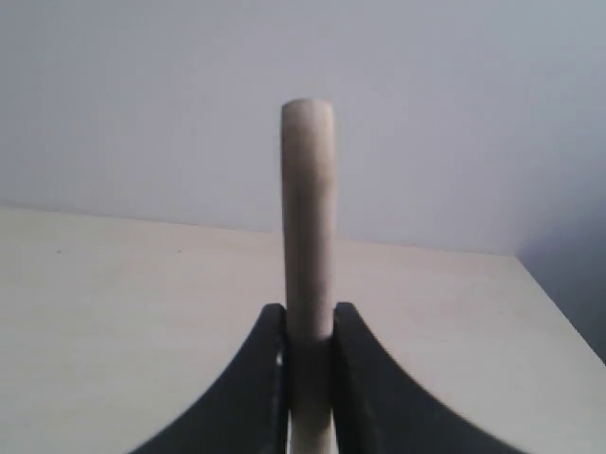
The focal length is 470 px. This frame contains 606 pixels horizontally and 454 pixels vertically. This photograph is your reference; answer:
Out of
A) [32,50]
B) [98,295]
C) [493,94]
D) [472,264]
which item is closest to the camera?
[32,50]

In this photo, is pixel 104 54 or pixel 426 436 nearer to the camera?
pixel 426 436

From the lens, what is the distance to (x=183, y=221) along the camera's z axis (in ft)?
1.768

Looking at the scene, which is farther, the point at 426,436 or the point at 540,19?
the point at 540,19

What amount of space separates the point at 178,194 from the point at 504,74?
37.1 cm

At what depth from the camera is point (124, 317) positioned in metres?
0.428

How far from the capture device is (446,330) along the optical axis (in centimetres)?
52.7

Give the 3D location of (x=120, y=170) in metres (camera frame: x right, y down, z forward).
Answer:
(-0.186, -0.039, 0.483)

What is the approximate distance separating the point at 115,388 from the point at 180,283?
0.127 m

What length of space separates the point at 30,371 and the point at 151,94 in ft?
0.835

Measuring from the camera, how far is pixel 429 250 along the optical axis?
65.0 cm

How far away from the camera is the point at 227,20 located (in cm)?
41.0

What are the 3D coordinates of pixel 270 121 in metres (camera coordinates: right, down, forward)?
(-0.032, -0.089, 0.478)

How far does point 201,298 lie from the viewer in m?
0.470

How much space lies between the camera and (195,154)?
48.5 centimetres

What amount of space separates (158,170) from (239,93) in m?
0.121

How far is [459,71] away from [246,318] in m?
0.332

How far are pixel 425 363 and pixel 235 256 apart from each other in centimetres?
23.3

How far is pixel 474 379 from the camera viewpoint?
0.480m

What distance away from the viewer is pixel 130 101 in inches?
17.29

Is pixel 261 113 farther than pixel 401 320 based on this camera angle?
No

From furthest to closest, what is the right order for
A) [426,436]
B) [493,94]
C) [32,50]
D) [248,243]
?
[248,243], [493,94], [32,50], [426,436]

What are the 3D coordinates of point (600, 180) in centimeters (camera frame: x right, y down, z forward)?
(39.3, -3.7, 61.9)
